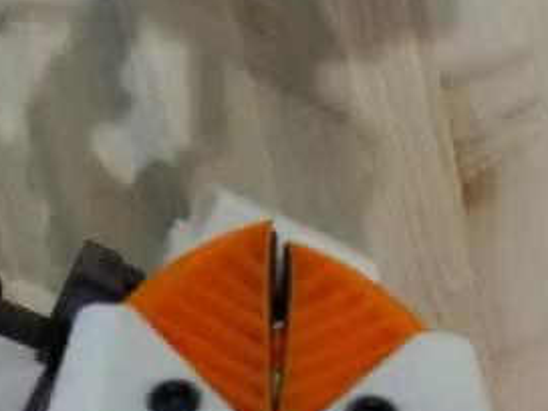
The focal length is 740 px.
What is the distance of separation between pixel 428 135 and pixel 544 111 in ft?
0.20

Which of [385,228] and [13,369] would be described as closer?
[13,369]

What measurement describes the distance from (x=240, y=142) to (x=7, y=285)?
0.14 metres

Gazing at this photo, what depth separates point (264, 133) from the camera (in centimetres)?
36.7

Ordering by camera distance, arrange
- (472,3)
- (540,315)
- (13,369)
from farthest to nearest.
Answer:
(540,315) → (472,3) → (13,369)

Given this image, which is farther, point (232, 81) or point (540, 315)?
point (540, 315)

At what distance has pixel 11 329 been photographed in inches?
8.00

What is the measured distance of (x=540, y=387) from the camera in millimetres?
410

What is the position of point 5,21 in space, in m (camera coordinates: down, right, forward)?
(-0.088, -0.128, 0.347)

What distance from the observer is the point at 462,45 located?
36.3 centimetres

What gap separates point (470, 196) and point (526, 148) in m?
0.04

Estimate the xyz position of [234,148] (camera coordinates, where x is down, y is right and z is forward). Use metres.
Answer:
(-0.029, -0.020, 0.368)

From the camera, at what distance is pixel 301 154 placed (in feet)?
1.22

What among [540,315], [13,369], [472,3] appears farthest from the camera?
[540,315]

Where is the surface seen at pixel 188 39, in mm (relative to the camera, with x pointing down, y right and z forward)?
(-80, -41, 354)

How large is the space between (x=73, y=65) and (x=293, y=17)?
0.11m

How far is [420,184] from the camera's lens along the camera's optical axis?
378 millimetres

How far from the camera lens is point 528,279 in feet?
1.29

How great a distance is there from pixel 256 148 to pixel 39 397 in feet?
0.67

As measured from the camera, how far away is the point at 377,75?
1.194 ft

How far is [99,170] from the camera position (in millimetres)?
366

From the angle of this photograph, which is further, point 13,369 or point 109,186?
point 109,186

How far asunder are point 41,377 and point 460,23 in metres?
0.26
